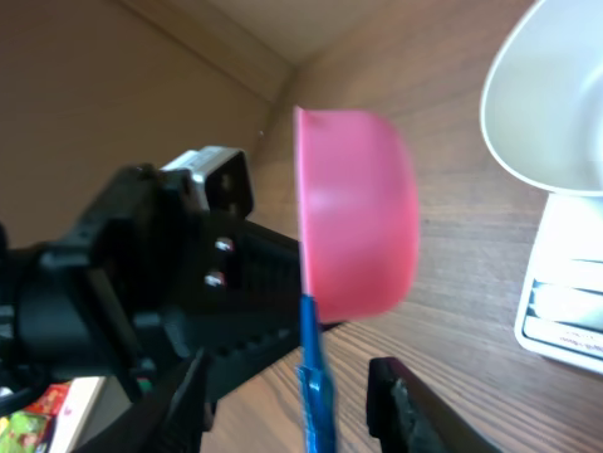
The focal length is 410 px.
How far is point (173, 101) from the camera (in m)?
0.84
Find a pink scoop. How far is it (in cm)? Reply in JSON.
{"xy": [357, 190], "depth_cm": 11.5}
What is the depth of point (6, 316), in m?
0.15
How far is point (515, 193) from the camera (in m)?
0.33
